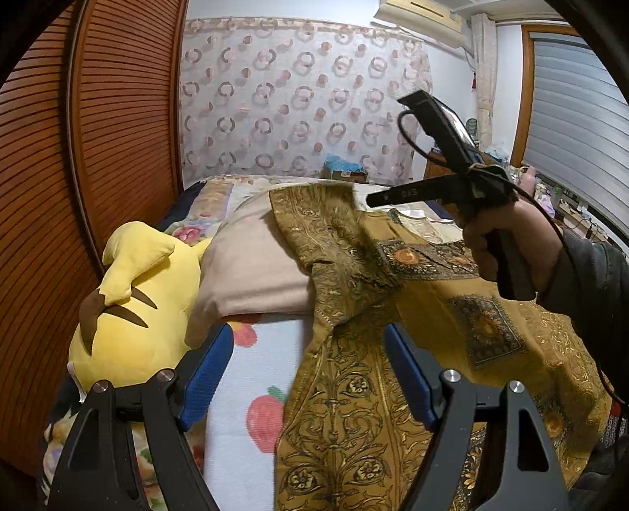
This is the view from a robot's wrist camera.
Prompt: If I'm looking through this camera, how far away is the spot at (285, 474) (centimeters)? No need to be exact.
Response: The depth is 10cm.

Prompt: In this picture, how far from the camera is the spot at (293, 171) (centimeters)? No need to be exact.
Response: Close to 203cm.

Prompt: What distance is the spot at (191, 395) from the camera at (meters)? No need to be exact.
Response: Around 0.06m.

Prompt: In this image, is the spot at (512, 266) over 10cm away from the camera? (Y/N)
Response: Y.

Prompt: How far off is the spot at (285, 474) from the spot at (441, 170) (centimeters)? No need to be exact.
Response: Roughly 231cm in a straight line.

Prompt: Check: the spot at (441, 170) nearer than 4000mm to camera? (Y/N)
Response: Y.

